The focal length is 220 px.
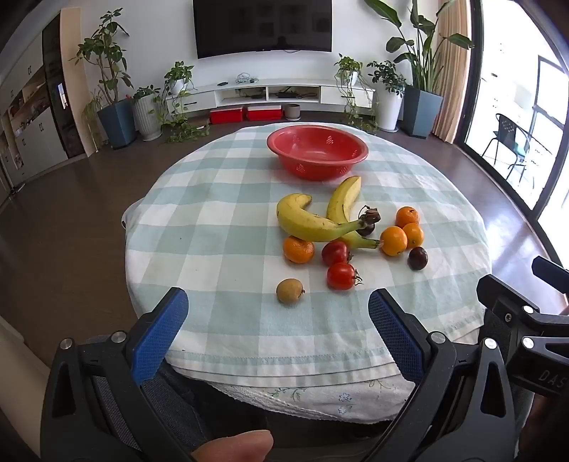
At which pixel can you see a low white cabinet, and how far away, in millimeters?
(277, 92), 1961 millimeters

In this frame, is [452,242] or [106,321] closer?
[452,242]

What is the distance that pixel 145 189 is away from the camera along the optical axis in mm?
1337

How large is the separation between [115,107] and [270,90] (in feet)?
5.492

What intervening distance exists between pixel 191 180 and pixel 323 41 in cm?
217.9

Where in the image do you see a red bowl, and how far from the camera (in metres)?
(318, 149), 0.486 metres

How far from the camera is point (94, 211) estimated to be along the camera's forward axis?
1229mm

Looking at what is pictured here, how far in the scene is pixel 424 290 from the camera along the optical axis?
0.230 m

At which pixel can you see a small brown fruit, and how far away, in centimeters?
[290,291], 22.8 centimeters

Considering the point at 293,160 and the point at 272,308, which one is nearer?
the point at 272,308

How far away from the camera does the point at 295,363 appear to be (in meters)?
0.182

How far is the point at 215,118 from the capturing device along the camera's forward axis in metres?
2.043

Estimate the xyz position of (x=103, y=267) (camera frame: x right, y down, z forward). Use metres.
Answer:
(-0.936, 0.212, 0.900)

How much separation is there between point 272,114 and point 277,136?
1.854 m

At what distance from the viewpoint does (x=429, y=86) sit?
1.471 meters

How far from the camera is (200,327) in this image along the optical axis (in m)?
0.212

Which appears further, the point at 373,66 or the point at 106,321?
the point at 373,66

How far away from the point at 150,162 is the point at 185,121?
1.931 ft

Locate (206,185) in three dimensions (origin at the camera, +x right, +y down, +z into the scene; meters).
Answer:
(-0.137, -0.082, 0.405)

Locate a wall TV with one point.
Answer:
[263, 26]

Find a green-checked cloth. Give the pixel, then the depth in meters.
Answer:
(221,220), 0.335 meters

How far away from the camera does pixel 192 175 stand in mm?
437
